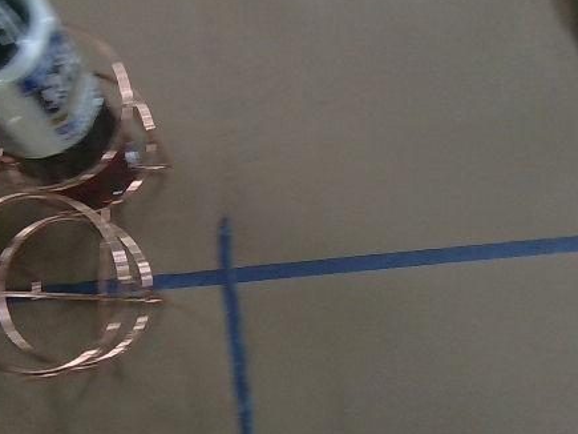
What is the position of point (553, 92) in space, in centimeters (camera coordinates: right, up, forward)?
(16.8, 7.9, 41.5)

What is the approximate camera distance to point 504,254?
0.400 metres

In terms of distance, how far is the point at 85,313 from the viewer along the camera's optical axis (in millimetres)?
393

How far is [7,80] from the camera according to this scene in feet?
0.823

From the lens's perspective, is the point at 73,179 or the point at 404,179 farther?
the point at 404,179

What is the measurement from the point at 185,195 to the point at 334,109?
0.112 meters

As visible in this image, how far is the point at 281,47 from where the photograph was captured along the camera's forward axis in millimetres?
419

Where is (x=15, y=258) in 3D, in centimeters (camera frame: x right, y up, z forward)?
(-18.3, -2.8, 39.9)

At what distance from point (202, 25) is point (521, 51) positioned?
0.209 meters

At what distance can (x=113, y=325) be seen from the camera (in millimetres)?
392

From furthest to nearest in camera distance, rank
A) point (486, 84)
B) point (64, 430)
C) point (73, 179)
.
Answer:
1. point (486, 84)
2. point (64, 430)
3. point (73, 179)

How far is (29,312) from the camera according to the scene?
394 mm

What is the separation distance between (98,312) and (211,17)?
0.211 meters

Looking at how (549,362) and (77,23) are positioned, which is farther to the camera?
(77,23)

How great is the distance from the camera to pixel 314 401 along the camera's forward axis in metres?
0.386

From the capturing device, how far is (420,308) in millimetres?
395

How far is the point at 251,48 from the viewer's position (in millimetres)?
419

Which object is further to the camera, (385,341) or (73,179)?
(385,341)

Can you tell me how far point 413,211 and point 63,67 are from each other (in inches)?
9.11

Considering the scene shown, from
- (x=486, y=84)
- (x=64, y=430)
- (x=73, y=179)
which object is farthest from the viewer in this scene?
(x=486, y=84)

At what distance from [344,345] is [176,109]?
0.190 metres

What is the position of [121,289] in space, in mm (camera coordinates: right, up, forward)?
(-109, -47, 395)

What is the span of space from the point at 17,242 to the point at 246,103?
0.585 feet
